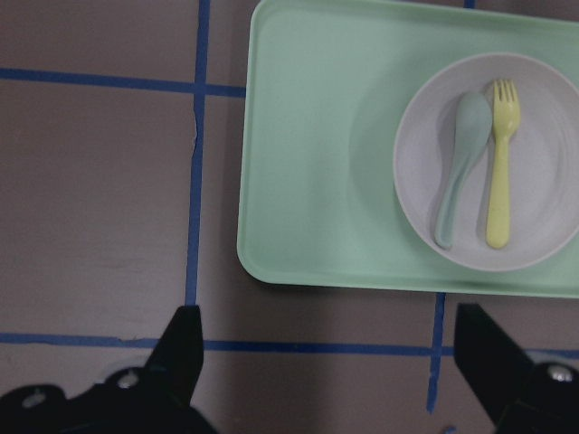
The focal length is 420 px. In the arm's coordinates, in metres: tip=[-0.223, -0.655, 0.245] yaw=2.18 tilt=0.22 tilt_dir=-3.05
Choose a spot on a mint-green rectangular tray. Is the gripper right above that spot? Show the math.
Mint-green rectangular tray: at (338, 67)
Spot straight below the gripper: (288, 253)
Gap right in the picture: about 0.048 m
Gap up in the picture: about 0.170 m
Picture right, in the arm's axes = (cos(yaw), sin(yaw)) = (cos(2.18), sin(2.18)) = (-0.572, 0.820)
Picture up, in the arm's axes = (-sin(yaw), cos(yaw)) = (-0.820, -0.572)
Move = gap right * picture right + gap up * picture up = 0.048 * (-0.572, 0.820) + 0.170 * (-0.820, -0.572) = (-0.167, -0.058) m
Target = tip + move = (-0.223, -0.655) + (-0.167, -0.058) = (-0.390, -0.713) m
Distance to move = sqrt((-0.167)^2 + (-0.058)^2) = 0.177 m
Lined up (within 0.02 m)? 0.177 >= 0.02, so no
